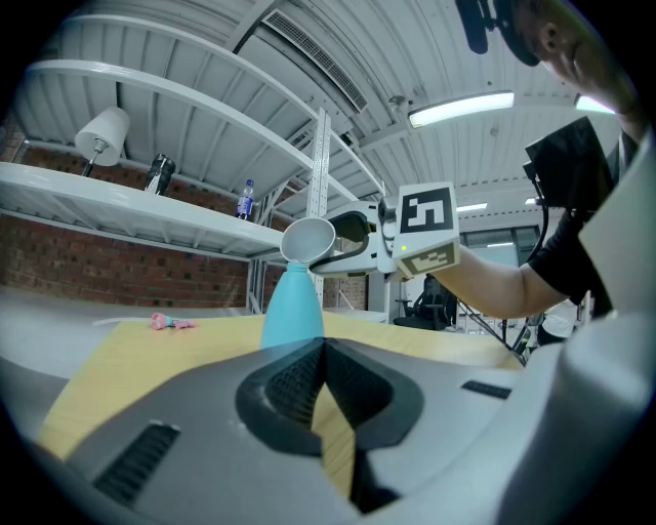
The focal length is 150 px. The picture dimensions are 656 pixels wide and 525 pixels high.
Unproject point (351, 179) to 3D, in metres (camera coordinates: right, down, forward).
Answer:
(0.221, -0.780, 1.353)

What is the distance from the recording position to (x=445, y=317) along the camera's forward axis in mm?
1517

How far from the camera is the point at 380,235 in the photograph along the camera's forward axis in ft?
0.621

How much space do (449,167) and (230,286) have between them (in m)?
3.504

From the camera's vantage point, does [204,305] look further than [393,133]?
No

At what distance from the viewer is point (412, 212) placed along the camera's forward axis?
0.479ft

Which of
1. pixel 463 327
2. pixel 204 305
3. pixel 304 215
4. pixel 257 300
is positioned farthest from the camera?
pixel 463 327

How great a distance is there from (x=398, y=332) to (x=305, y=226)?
0.330 m

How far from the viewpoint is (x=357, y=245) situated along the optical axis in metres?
2.364

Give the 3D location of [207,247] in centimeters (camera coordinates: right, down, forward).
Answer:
(-70.3, -8.6, 77.3)

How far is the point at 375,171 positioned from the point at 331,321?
2841 millimetres

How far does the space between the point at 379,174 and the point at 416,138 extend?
94.5 centimetres

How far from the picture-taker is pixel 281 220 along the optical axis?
1.302m

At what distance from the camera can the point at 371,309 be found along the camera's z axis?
7.516 feet

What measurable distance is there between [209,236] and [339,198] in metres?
0.786

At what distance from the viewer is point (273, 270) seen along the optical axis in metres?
1.211

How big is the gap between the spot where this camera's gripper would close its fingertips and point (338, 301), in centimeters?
168.9

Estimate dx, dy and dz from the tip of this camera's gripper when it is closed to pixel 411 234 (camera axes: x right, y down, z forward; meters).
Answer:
(0.074, -0.081, 0.029)

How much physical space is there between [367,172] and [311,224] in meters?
1.291

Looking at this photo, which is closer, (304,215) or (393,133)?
(304,215)

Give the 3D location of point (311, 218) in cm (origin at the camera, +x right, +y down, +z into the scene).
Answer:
(-2.4, -6.2, 21.6)

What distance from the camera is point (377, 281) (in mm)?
2298

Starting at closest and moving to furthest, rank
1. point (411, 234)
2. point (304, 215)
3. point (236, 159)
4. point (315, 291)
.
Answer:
point (411, 234), point (315, 291), point (236, 159), point (304, 215)

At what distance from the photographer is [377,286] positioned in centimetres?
228.7

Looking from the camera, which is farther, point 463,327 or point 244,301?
point 463,327

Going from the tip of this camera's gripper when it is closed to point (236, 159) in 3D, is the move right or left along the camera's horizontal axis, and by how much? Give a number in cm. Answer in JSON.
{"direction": "left", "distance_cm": 47.0}

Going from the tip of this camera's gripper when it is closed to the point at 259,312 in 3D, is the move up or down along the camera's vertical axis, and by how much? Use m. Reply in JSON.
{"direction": "down", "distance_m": 0.247}
